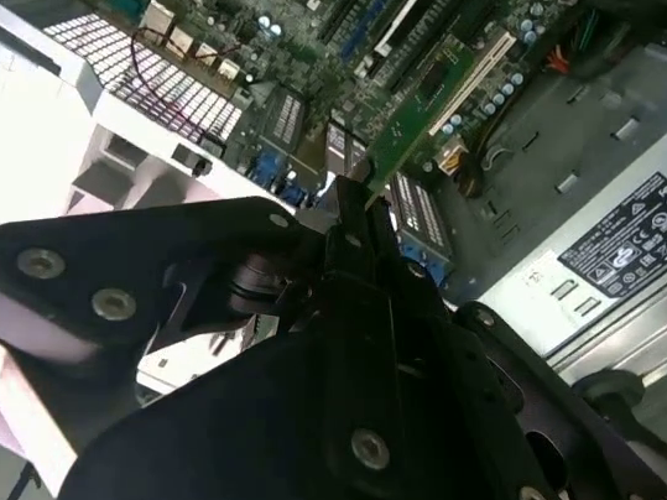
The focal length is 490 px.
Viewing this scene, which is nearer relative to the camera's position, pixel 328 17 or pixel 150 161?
pixel 328 17

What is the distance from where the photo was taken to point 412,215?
0.335 meters

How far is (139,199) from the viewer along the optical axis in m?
0.394

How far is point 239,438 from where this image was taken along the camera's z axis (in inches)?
2.62

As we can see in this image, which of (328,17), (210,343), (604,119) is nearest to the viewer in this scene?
(604,119)

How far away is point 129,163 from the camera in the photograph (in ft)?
1.221

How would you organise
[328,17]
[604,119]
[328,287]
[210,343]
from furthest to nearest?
[210,343] → [328,17] → [604,119] → [328,287]

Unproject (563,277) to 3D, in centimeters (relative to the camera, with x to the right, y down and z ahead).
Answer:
(12.8, 1.5, 27.4)

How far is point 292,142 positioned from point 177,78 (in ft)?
0.299

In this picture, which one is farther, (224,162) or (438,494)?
(224,162)

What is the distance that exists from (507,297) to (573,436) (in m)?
0.190

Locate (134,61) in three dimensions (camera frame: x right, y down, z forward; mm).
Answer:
(-108, -103, 260)

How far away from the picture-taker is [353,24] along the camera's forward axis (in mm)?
337

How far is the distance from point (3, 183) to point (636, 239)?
0.496 metres

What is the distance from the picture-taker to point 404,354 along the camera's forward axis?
10.7cm

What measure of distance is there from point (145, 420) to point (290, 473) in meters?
0.020

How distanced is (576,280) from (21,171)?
1.475 feet

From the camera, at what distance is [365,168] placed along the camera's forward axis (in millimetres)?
164

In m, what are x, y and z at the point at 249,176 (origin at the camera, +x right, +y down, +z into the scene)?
(-0.045, -0.039, 0.260)

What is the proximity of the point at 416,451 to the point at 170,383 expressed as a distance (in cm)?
55.1

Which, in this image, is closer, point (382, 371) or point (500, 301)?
point (382, 371)

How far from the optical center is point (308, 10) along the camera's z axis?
0.333m

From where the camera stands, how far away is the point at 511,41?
0.329 metres
